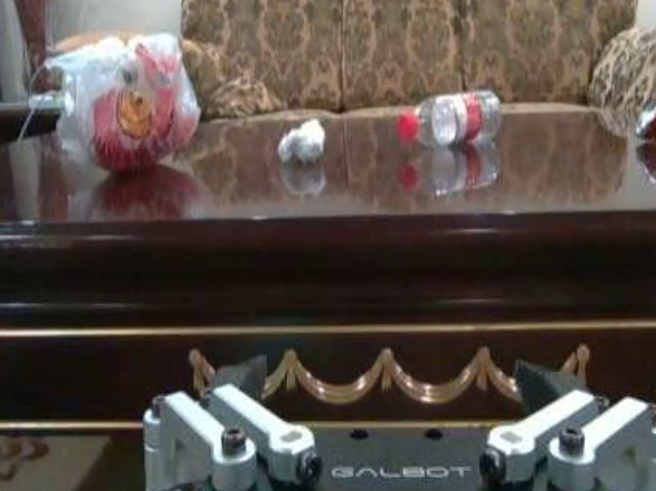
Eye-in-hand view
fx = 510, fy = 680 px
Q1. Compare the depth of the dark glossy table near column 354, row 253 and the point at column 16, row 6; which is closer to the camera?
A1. dark glossy table near column 354, row 253

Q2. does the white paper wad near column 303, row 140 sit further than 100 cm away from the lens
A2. No.

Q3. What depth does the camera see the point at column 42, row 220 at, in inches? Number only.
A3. 23.9

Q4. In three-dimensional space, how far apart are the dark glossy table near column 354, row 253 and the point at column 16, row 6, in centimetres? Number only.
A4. 273.4

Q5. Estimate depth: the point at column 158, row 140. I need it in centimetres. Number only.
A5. 77.1

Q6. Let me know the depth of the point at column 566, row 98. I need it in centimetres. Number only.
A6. 215.7

